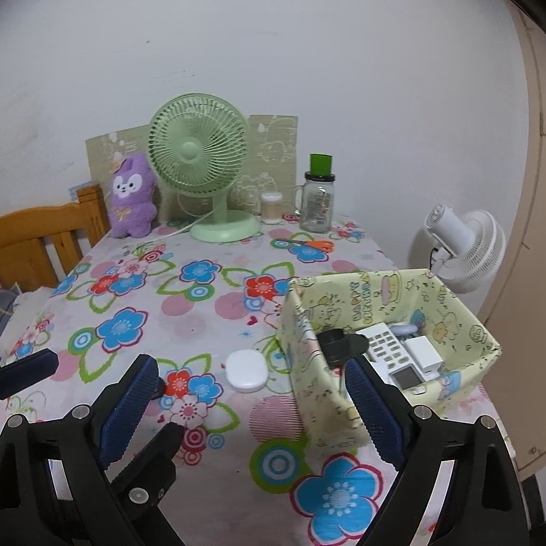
gripper opening for the white oval case:
4.6 cm
range to the remote:
26.7 cm
more distant of the white oval case / the yellow box:
the white oval case
